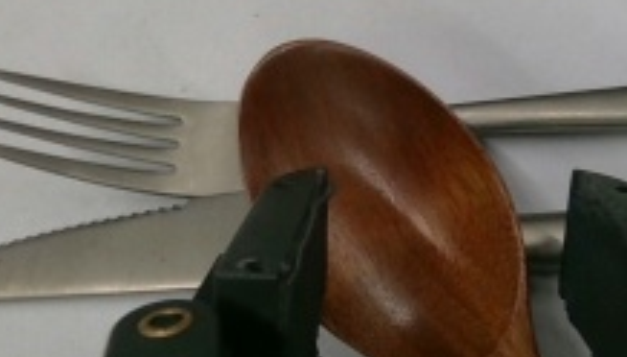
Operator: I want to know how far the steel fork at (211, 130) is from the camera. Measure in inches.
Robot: Approx. 5.6 inches
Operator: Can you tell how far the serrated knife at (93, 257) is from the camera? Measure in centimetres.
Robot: Approx. 13.6 centimetres
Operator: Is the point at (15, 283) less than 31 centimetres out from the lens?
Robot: Yes
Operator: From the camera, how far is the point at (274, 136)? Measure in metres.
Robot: Approx. 0.102 metres
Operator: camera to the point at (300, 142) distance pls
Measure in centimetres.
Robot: Approx. 10.1 centimetres
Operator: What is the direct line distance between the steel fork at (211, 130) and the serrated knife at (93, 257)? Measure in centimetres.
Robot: Approx. 3.6 centimetres
